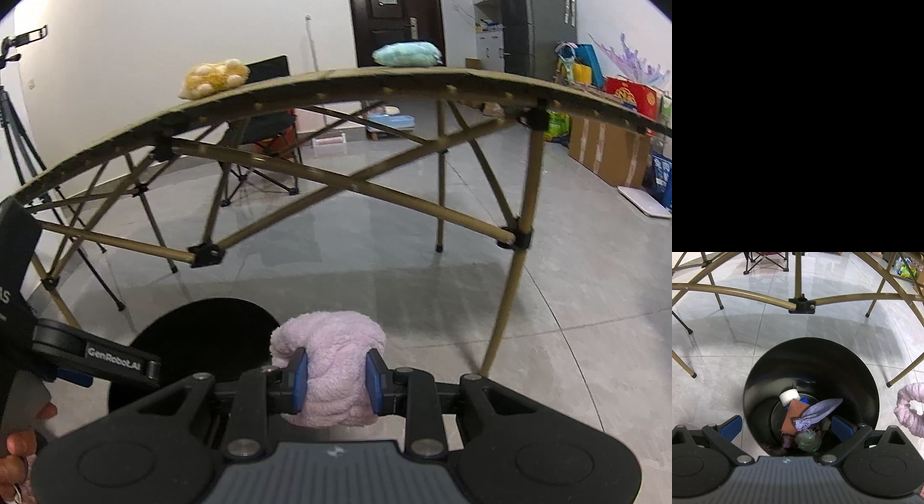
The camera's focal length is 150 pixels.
how far away is the white roll at (x=790, y=396) from the green wad at (x=808, y=441)
Answer:
15.8 centimetres
How far off is the black round trash bin at (x=827, y=360) from whoever took this picture?
Answer:
29.5 centimetres
Would the green wad at (x=808, y=441) be more than 20 centimetres from the camera in this shot? Return a boolean.
Answer:
true
Which sits closer to the camera, the white roll at (x=790, y=396) or the purple cloth at (x=819, y=411), in this frame?
Answer:
the purple cloth
what is distance between the black round trash bin at (x=827, y=360) and the purple cloth at (x=819, y=411)
Answer:
14.1 centimetres
Which is the more distant of the point at (x=878, y=360) and the point at (x=812, y=345)?
Answer:
the point at (x=878, y=360)
